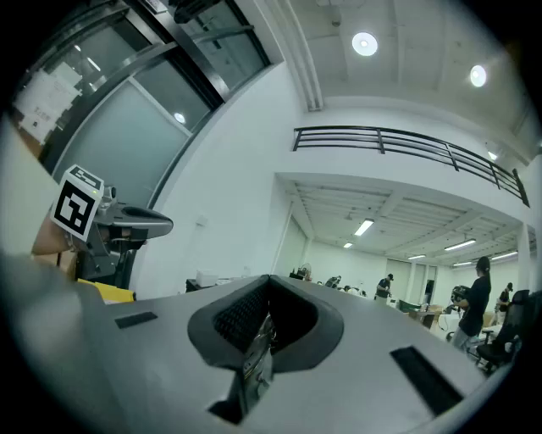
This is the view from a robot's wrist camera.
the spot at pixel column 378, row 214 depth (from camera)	2.30 meters
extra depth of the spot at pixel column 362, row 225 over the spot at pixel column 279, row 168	0.49 meters
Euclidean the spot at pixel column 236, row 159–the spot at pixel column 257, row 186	0.52 meters
